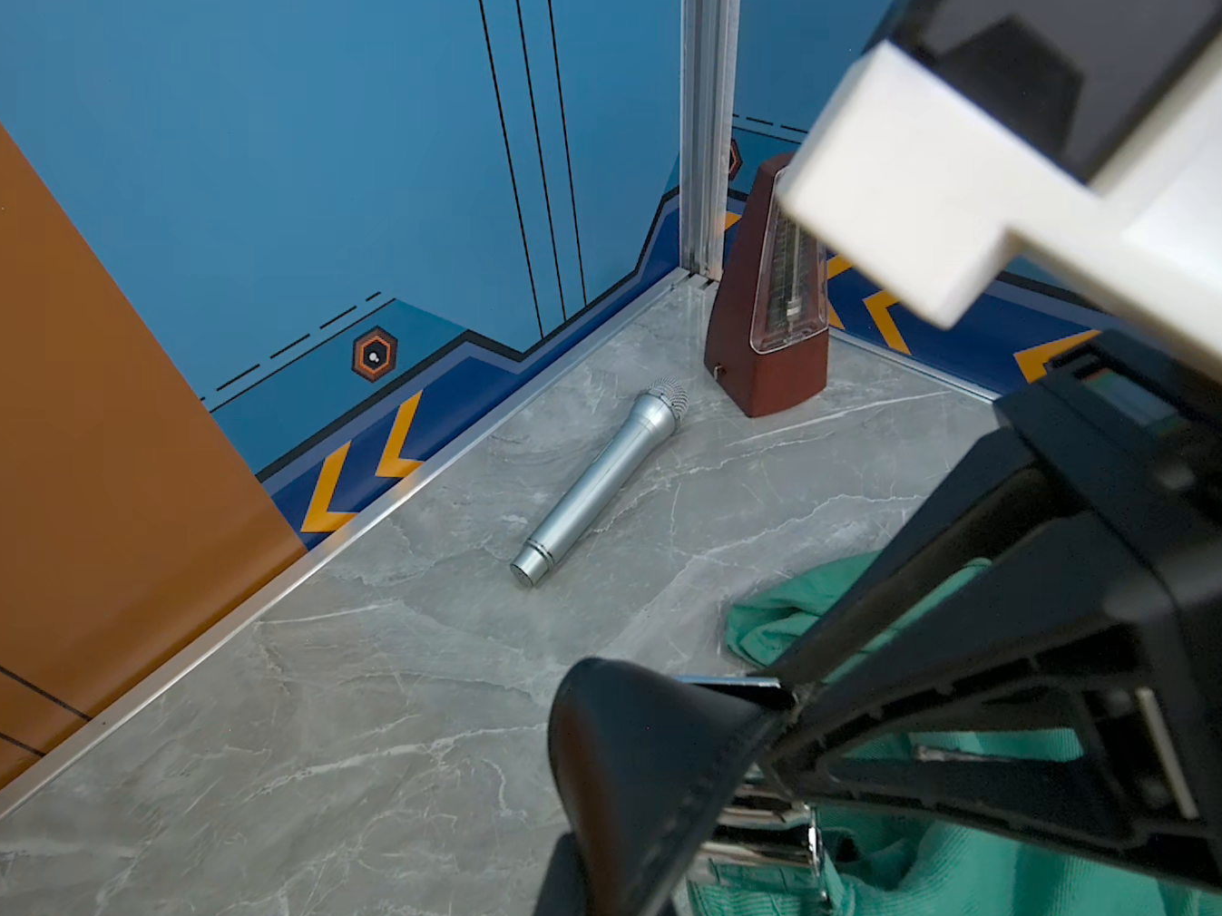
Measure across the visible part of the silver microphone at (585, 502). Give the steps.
True size ≈ 23.3 cm
Endpoints: (522, 584), (679, 384)
Size in the image = sqrt((679 - 522)^2 + (584 - 384)^2) = 254 px
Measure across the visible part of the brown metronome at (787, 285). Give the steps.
True size ≈ 9.5 cm
Endpoints: (720, 282), (825, 288)
Size in the image = sqrt((825 - 720)^2 + (288 - 282)^2) = 105 px
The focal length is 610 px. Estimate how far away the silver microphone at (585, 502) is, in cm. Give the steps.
Depth = focal length * true size / size in the image = 610 * 23.3 / 254 = 56.0 cm
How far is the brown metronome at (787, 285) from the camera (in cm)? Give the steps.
Depth = focal length * true size / size in the image = 610 * 9.5 / 105 = 55.2 cm
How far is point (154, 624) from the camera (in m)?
0.497
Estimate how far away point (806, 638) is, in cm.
15.0
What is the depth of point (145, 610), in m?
0.487
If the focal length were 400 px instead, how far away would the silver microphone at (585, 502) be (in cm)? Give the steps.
Depth = focal length * true size / size in the image = 400 * 23.3 / 254 = 36.7 cm
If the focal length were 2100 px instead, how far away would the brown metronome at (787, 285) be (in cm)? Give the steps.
Depth = focal length * true size / size in the image = 2100 * 9.5 / 105 = 190.0 cm
